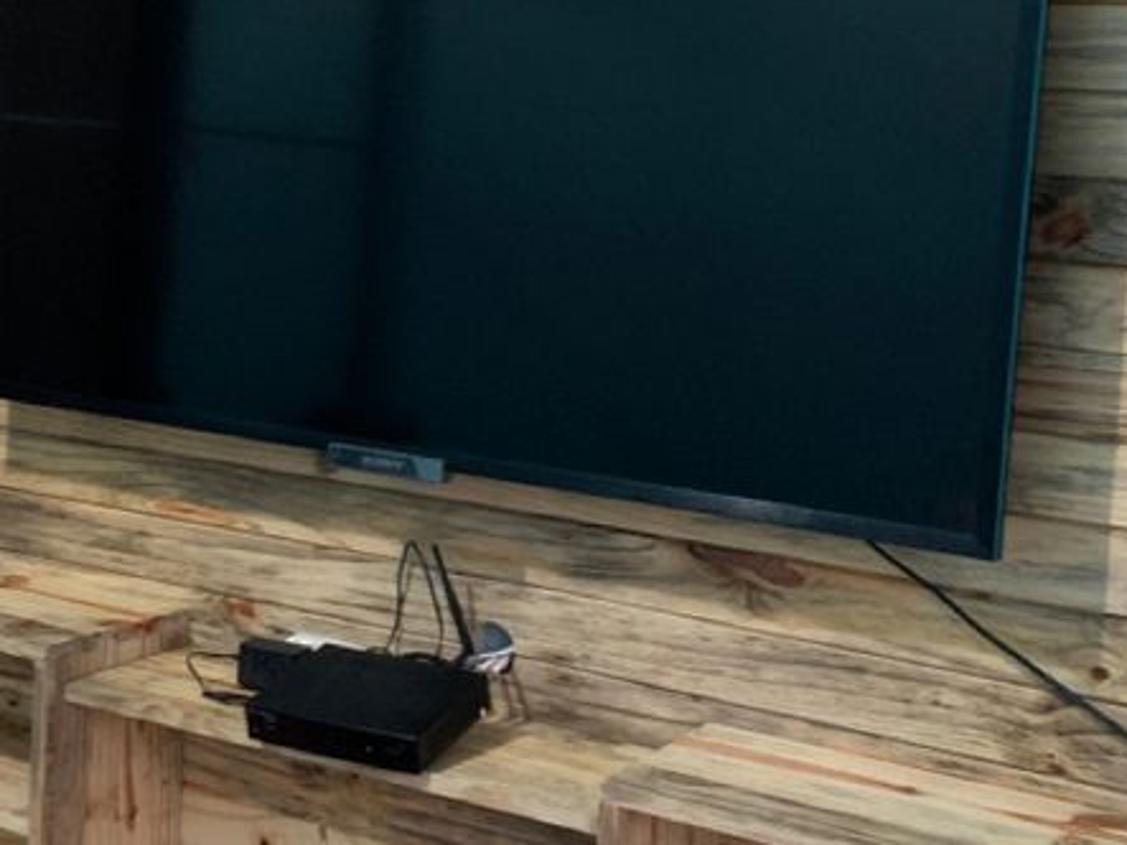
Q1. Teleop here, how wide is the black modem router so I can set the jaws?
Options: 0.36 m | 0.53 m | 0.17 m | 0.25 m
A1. 0.17 m

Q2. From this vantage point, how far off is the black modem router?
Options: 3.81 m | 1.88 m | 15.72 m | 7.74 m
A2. 1.88 m

